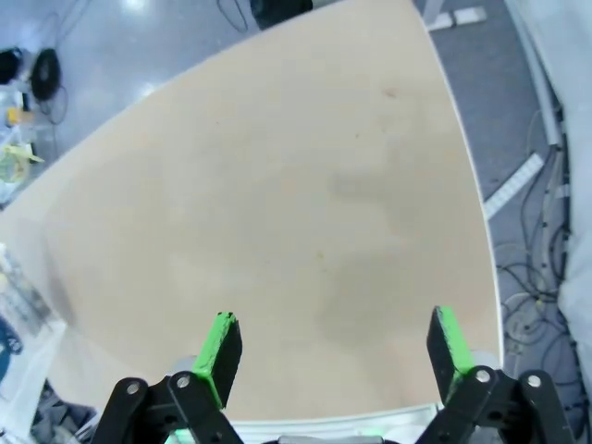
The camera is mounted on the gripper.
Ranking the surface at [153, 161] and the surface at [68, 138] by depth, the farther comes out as the surface at [68, 138].
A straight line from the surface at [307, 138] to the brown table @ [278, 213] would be 10.7 centimetres long.
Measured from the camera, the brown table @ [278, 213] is 44.6 centimetres away.
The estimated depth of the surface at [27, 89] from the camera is 164.5 centimetres.
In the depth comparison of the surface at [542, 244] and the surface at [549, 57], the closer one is the surface at [549, 57].
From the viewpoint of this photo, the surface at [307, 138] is 42.2 centimetres away.
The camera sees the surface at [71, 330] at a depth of 59.2 centimetres.
